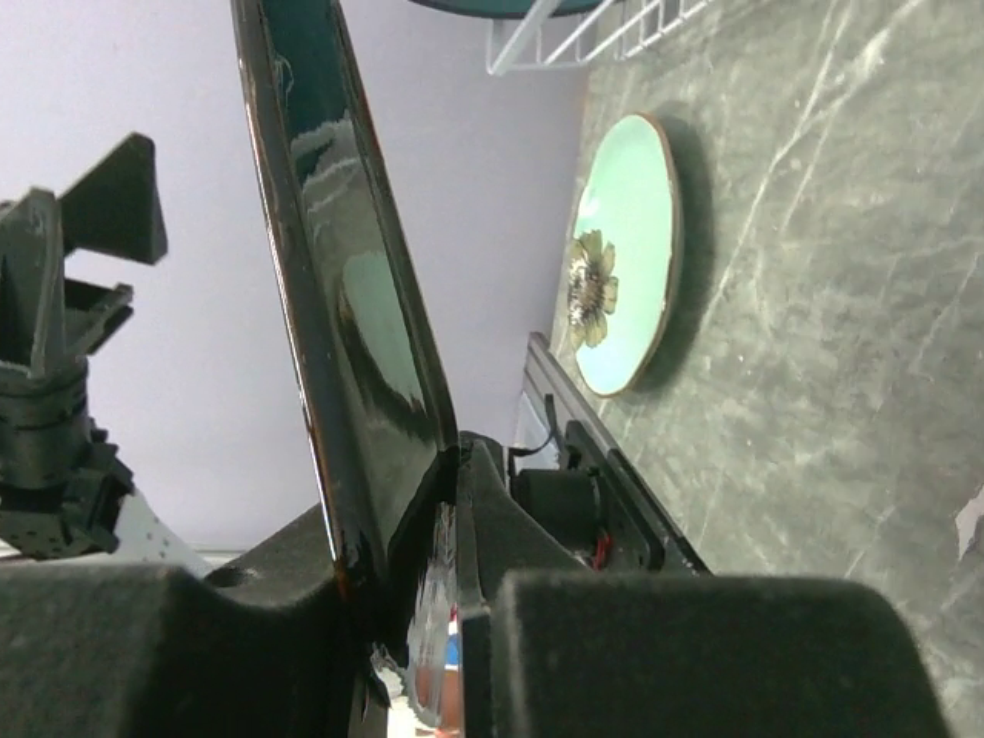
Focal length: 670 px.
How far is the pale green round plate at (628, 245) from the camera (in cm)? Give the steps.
Physical span ≈ 19.2 cm
Edge pixels: (605, 396), (645, 116)
Span in pixels = √((645 - 605)² + (396 - 116)²) = 283 px
Depth = focal length × physical span / span in pixels = 670 × 19.2 / 283 = 45.5 cm
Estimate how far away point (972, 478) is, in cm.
21.2
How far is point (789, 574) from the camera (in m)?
0.299
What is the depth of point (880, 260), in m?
0.257
